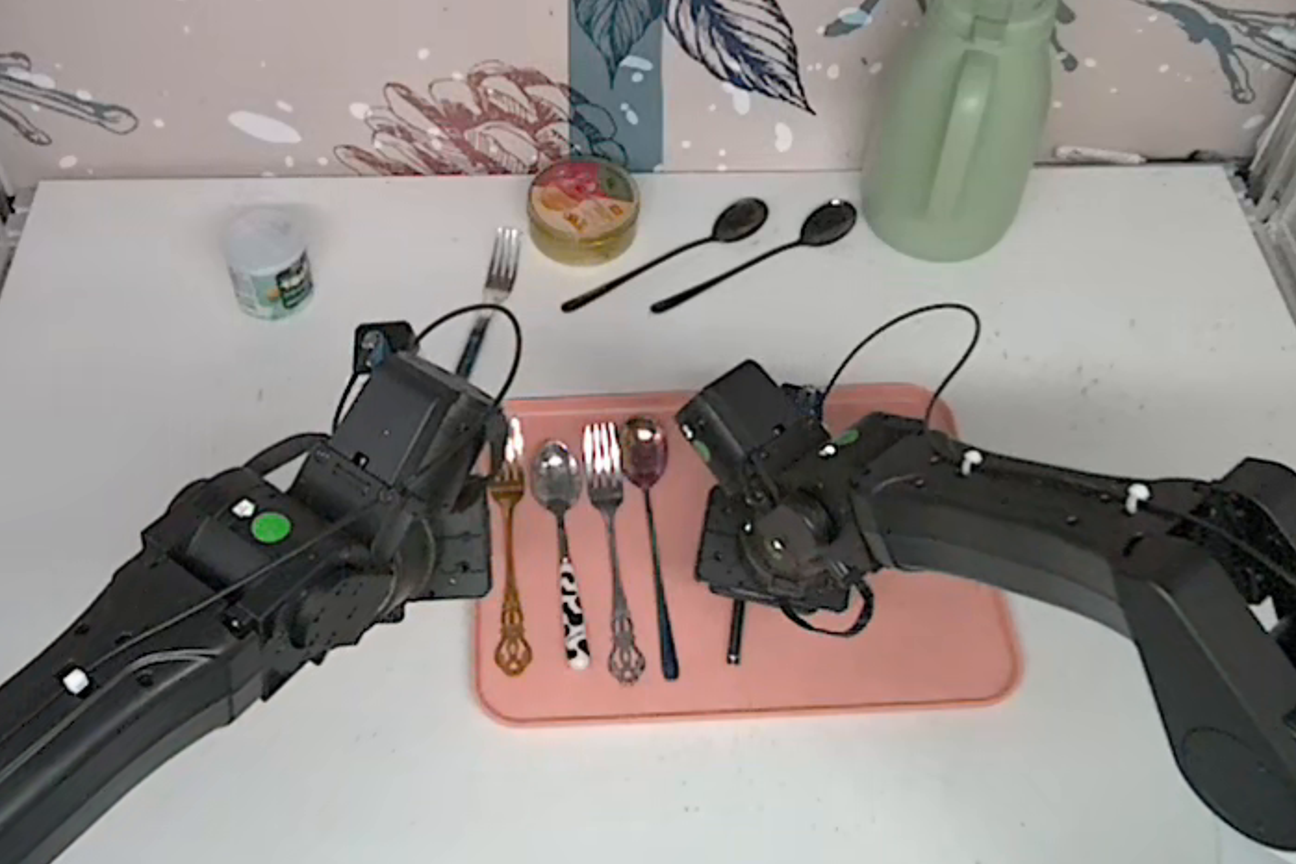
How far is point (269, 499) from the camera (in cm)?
56.3
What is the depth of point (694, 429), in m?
0.813
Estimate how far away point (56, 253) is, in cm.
121.1
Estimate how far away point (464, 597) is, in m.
0.713
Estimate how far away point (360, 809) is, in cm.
89.3
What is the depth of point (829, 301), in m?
1.159
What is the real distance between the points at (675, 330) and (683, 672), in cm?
32.0
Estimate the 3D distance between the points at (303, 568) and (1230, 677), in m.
0.356
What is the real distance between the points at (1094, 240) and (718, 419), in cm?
56.9
